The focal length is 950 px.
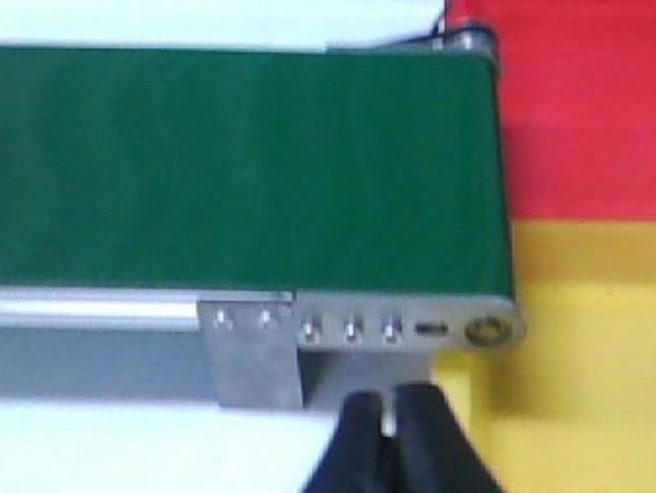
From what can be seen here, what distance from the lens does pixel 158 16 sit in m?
0.592

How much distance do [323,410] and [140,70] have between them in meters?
0.169

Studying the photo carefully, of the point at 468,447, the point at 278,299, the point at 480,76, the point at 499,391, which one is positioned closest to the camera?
the point at 468,447

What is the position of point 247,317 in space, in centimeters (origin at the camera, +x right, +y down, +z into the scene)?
(-2.8, 2.5, 34.0)

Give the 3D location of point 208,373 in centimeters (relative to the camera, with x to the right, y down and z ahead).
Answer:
(-4.9, 5.3, 40.3)

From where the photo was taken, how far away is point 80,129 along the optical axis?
0.401 m

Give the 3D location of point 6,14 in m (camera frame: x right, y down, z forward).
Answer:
(-0.200, -0.145, 0.608)

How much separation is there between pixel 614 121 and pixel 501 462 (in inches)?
8.17

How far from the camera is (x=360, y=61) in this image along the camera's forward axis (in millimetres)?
419

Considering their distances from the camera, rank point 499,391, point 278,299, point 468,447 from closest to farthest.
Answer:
point 468,447
point 278,299
point 499,391

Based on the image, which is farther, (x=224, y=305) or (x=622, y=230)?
(x=622, y=230)

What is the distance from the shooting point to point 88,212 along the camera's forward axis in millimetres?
367

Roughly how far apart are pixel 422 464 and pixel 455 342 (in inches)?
9.57

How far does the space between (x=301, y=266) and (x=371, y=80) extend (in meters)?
0.110

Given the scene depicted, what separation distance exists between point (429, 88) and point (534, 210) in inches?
2.72

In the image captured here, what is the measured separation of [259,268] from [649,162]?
0.222 meters

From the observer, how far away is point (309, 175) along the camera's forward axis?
0.372 meters

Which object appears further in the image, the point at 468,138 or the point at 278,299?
the point at 468,138

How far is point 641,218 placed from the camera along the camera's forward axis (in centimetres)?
38.9

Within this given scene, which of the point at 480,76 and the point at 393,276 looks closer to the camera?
the point at 393,276

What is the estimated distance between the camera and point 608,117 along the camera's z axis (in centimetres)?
48.2

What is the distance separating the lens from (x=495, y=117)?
390 millimetres

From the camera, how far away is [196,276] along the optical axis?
0.341 m
